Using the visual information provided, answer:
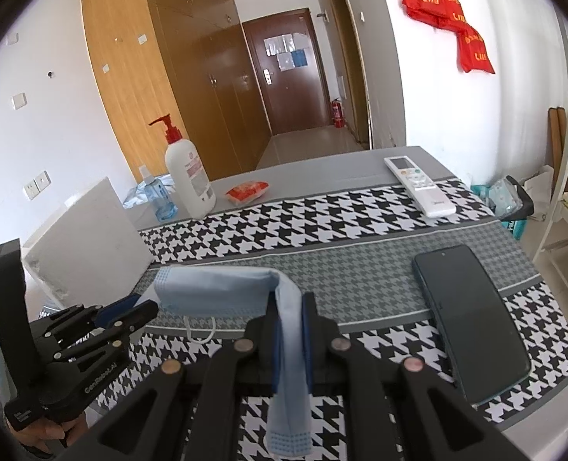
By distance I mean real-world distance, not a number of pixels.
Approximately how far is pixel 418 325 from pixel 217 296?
17.0cm

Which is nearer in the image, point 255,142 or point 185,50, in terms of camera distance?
point 185,50

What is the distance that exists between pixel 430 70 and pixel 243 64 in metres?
2.600

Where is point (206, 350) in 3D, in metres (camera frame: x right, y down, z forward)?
(-0.078, 0.119, 0.206)

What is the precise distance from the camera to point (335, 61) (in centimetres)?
265.0

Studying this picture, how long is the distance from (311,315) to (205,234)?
319mm

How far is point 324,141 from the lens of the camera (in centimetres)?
290.5

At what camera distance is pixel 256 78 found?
3.130 metres

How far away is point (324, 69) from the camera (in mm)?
2968

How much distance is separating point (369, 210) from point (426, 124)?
3.714 feet

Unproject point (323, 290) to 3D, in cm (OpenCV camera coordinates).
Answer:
(4.0, 6.1, 23.5)

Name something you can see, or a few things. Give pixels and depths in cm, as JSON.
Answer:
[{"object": "blue face mask", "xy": [227, 286], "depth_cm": 12.0}]

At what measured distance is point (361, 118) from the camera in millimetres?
2404

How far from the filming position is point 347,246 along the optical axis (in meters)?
0.276

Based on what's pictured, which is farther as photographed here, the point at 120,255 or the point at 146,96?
the point at 146,96

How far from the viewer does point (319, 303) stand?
223mm

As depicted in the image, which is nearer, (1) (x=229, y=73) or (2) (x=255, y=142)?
(1) (x=229, y=73)

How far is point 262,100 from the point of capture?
335.3 centimetres
